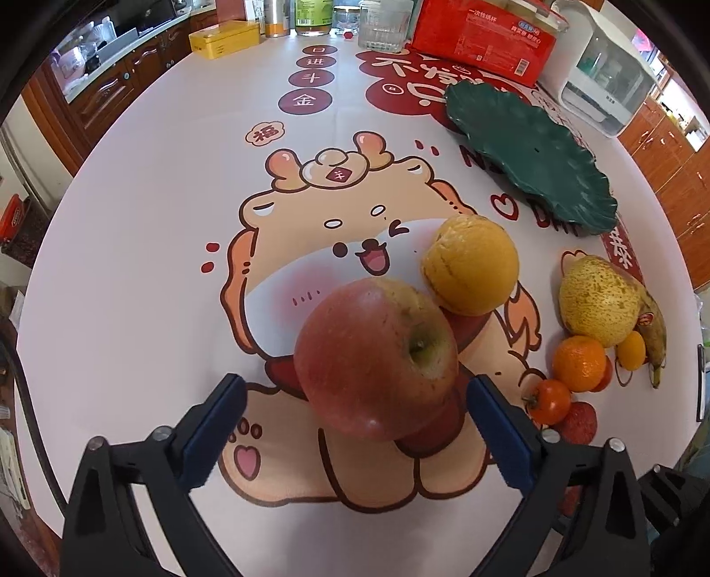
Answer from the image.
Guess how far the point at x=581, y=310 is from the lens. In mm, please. 129 millimetres
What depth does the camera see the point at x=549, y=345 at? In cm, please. 15.2 centimetres
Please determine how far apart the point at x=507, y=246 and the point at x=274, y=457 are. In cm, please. 15.9 centimetres
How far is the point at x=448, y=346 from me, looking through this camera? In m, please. 0.101 metres
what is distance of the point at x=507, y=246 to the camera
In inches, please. 4.7 inches
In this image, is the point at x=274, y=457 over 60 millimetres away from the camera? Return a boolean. true
